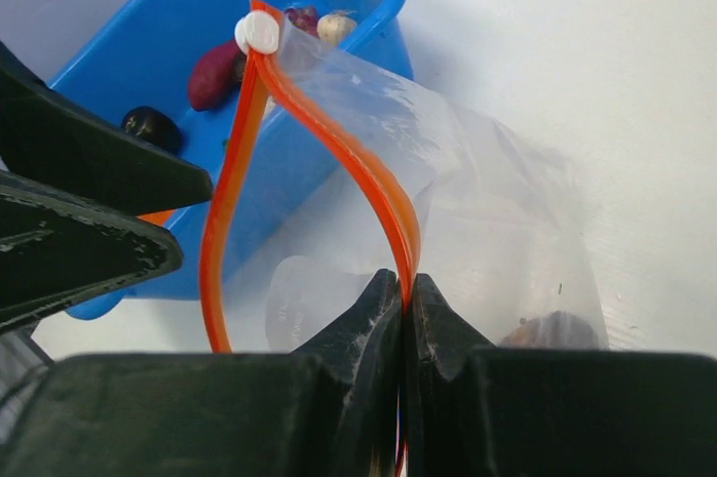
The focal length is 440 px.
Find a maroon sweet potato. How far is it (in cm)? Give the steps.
Pixel: (210, 86)
Opposite edges: (190, 100), (235, 55)
Apparent span = √((235 - 190)² + (100 - 55)²) = 64 px
Actual span ≈ 7.7 cm
Distance = focal length × actual span / apparent span = 440 × 7.7 / 64 = 52.9 cm
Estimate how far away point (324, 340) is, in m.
0.089
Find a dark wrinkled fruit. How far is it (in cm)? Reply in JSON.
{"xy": [146, 123], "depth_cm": 52.5}
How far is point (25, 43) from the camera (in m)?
0.535
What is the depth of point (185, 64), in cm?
54.4
